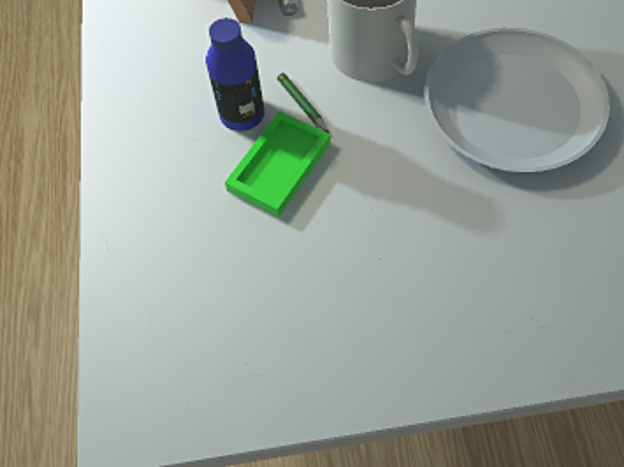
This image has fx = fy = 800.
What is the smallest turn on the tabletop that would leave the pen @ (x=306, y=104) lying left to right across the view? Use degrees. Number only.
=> 57
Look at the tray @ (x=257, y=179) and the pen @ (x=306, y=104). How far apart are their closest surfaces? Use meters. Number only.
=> 0.006
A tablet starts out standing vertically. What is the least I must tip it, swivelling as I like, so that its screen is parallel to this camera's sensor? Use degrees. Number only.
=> 62
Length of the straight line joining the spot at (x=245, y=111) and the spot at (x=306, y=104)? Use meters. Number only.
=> 0.069
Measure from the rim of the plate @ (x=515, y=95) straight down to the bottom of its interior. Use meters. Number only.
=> 0.015
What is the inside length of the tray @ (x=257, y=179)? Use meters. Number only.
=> 0.085
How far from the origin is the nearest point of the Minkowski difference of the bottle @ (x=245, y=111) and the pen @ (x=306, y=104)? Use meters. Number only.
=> 0.029
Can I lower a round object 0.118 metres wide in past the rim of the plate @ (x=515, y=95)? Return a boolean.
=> true
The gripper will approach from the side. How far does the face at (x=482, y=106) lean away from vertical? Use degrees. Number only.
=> 90
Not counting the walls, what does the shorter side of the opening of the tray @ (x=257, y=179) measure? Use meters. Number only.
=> 0.046
